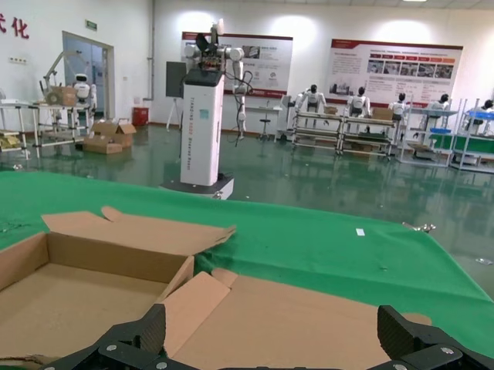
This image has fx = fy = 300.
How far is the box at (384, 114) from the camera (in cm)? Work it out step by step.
Actual size ≈ 34.8 cm
Edge pixels: (373, 113), (392, 115)
Apparent size = √((392 - 373)² + (115 - 113)²) = 19 px
Depth = focal length × actual size / apparent size = 300 × 34.8 / 19 = 549.5 cm
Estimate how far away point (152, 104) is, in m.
7.05
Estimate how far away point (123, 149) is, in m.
4.98
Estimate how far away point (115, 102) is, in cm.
623.6
